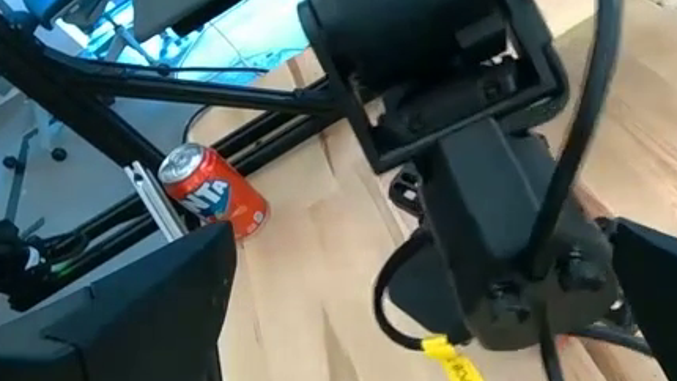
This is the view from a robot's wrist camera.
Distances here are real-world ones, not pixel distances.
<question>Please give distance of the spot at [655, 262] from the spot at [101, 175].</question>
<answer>Close to 108.9 inches.</answer>
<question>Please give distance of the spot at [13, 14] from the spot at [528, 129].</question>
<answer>Close to 125.5 inches.</answer>
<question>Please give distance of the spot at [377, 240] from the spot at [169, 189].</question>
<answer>Close to 9.0 inches.</answer>
